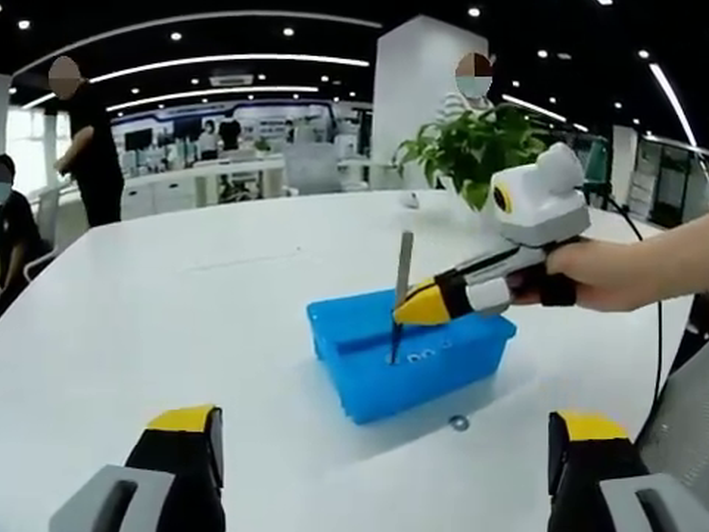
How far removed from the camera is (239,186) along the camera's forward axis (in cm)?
414.0

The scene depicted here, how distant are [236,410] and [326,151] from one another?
2297mm

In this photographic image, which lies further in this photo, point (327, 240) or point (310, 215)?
point (310, 215)

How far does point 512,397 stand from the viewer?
0.241m

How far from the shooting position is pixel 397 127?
2.996m

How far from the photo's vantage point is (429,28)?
2.390 meters

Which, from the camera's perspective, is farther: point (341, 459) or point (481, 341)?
point (481, 341)

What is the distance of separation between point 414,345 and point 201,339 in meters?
0.243

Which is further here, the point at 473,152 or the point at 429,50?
the point at 429,50

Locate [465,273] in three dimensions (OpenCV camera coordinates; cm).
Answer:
(9.8, 0.7, 26.4)

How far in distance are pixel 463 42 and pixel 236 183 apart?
3.441 metres

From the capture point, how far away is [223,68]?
4047mm

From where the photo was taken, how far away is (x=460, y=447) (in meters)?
0.198

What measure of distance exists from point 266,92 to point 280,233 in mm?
4949

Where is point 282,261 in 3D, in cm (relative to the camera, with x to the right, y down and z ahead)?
(-12.8, -0.7, 54.2)

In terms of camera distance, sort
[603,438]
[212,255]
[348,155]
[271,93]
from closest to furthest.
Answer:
[603,438] < [212,255] < [348,155] < [271,93]

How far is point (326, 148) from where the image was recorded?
2299 millimetres

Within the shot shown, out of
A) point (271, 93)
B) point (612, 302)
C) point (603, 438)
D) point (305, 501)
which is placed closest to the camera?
point (603, 438)

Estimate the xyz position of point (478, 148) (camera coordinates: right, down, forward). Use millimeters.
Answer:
(276, -270, 629)

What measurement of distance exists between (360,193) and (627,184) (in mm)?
5392

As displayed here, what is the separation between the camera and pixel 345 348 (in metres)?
0.313

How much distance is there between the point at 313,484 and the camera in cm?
17.4

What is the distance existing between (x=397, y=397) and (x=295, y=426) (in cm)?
8.5
